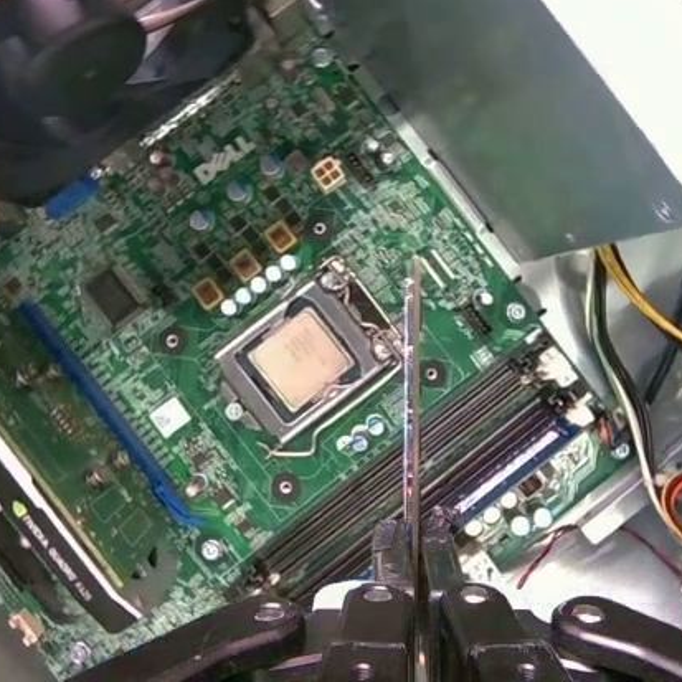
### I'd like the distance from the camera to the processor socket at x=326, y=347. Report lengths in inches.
Roughly 10.3 inches.

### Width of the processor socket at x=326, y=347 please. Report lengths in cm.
Roughly 4.7 centimeters.

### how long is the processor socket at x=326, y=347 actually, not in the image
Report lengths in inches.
Roughly 2.7 inches.

